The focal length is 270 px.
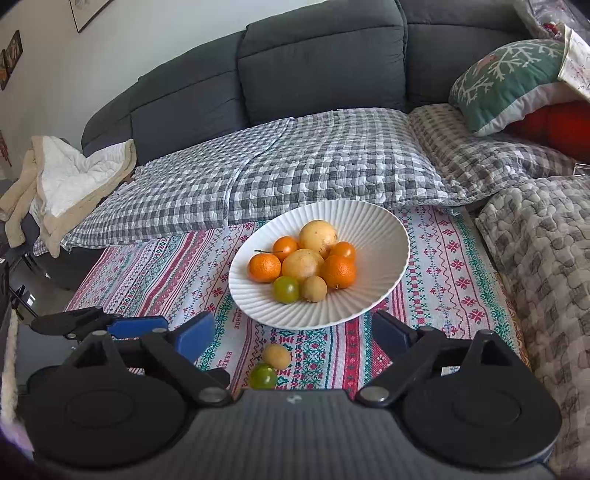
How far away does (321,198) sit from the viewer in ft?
1.357

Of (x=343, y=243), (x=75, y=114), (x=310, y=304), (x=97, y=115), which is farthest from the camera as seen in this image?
(x=75, y=114)

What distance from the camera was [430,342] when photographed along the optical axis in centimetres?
7.9

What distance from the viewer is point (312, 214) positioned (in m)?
0.388

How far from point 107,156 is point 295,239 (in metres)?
1.212

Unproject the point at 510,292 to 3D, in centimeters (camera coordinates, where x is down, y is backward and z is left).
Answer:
(4.7, -23.4, -24.4)

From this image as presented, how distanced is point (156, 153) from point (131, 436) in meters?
1.218

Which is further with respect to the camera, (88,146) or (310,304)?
(88,146)

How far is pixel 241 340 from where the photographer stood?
296 millimetres

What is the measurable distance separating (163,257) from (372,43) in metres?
0.806

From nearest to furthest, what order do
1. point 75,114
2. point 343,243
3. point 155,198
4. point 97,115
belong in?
point 343,243 < point 155,198 < point 97,115 < point 75,114

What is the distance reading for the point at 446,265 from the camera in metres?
0.284

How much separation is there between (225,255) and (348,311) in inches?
9.62

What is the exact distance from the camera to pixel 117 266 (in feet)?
1.686

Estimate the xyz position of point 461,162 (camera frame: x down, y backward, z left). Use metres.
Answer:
(-0.141, -0.362, -0.269)

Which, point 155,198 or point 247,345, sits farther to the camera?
point 155,198

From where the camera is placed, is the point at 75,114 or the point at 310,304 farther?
the point at 75,114

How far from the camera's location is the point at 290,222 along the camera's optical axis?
15.31 inches

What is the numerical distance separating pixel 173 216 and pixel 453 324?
0.507 meters

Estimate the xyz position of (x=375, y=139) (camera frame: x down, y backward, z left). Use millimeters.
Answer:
(-221, -497, -164)

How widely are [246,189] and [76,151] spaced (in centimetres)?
144.7

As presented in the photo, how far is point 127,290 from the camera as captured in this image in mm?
434

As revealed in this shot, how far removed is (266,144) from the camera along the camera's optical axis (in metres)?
0.642
